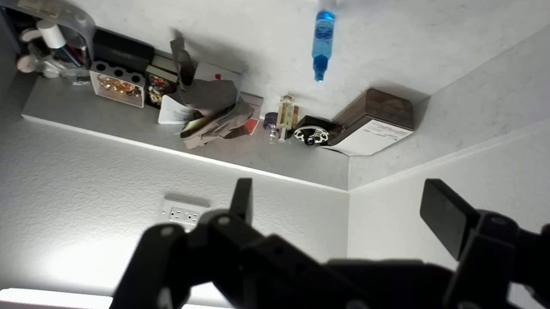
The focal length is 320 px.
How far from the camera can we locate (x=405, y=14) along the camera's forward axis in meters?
0.507

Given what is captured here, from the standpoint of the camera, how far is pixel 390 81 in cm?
67.4

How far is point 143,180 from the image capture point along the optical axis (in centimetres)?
75.8

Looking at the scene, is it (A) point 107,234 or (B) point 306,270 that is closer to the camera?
(B) point 306,270

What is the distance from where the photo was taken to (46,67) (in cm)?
69.5

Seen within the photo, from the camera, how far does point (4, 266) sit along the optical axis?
62.6cm

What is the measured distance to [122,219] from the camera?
0.720 metres

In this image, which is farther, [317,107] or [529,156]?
[317,107]

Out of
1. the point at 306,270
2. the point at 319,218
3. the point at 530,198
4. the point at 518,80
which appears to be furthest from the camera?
the point at 319,218

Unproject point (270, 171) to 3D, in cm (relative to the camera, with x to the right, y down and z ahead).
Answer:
(-1.8, 4.6, 86.9)

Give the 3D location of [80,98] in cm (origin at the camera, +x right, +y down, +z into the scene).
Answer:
(-46.4, -13.3, 74.6)

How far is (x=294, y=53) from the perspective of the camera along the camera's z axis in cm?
62.9

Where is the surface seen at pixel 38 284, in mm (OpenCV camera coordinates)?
(-483, 263, 639)

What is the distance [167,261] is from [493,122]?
61.0 cm

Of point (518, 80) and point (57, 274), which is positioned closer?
point (518, 80)

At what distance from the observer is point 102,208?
71.2 centimetres

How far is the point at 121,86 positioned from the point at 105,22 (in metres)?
0.143

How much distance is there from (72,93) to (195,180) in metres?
0.347

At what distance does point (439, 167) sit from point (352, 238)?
12.93 inches

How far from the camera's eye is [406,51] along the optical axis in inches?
22.97

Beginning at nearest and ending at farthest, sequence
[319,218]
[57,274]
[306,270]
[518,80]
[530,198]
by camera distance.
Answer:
[306,270]
[530,198]
[518,80]
[57,274]
[319,218]

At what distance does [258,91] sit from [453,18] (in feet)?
1.412

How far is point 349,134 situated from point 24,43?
0.725 m
